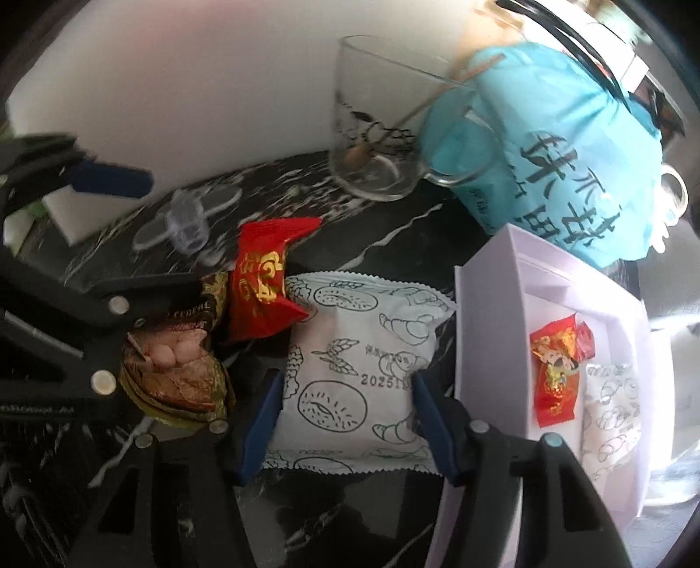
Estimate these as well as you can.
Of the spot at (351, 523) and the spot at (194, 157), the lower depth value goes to the spot at (351, 523).
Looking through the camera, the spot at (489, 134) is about 12.7 cm away.
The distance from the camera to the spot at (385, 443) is 9.3 cm.
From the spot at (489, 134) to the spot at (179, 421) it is 22.4 cm.
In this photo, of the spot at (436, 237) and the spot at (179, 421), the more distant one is the spot at (436, 237).
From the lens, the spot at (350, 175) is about 17.3 cm away.
